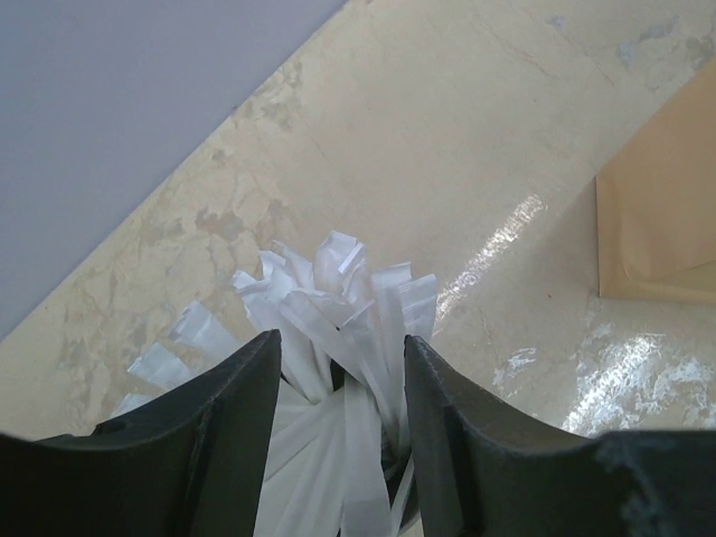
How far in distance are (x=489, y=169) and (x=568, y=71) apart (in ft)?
0.418

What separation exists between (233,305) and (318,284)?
25.0 cm

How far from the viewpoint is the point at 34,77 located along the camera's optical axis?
27.8 cm

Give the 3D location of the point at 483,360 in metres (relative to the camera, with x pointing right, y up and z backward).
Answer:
(0.099, -0.074, -0.363)

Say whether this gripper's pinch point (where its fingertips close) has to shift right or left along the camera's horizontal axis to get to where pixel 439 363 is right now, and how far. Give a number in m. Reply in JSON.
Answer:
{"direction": "right", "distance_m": 0.028}

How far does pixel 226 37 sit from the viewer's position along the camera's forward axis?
0.367 metres

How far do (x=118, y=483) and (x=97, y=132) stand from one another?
1.198 feet

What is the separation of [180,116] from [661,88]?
441 mm

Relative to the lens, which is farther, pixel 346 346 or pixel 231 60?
pixel 231 60

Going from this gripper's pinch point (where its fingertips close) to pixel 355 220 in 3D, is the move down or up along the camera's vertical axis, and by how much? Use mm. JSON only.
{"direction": "up", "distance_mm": 71}

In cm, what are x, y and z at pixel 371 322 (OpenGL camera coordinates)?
(0.3, -1.9, -16.5)

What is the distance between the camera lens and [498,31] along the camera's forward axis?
426 mm

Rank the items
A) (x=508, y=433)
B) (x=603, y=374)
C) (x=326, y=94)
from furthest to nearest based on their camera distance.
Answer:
(x=326, y=94) > (x=603, y=374) > (x=508, y=433)

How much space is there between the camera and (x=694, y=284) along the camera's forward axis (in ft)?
0.942

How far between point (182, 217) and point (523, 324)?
32.4cm

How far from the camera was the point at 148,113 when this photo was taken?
14.12 inches

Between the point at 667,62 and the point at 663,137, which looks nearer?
the point at 663,137

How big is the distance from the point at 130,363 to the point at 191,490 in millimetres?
369

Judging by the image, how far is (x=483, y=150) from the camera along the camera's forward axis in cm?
40.2

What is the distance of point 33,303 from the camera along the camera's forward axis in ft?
1.317

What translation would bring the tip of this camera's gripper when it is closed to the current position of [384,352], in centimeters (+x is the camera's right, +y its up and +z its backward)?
(1.6, -0.8, -2.8)

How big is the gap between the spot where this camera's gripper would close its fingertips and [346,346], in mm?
28

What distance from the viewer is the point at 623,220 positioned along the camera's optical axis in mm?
324

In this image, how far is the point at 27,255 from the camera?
1.188ft

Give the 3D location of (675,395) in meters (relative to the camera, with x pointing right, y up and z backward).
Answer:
(0.248, -0.099, -0.345)

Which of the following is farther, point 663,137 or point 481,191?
point 481,191

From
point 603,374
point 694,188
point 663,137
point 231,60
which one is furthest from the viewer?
point 231,60
